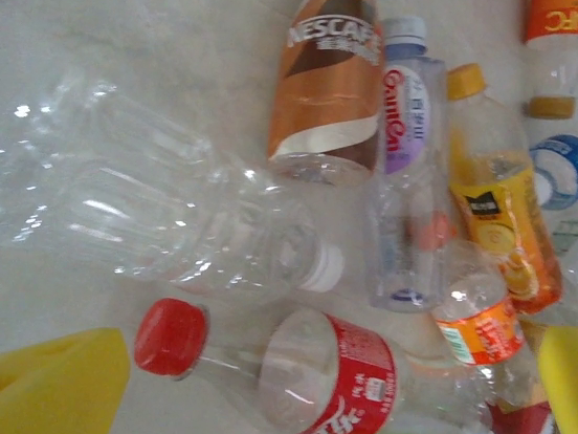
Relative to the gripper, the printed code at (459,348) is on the right.
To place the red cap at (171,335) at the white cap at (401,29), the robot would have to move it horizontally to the right in the image.
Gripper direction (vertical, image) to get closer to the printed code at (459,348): down.
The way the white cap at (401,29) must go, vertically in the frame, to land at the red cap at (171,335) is down.
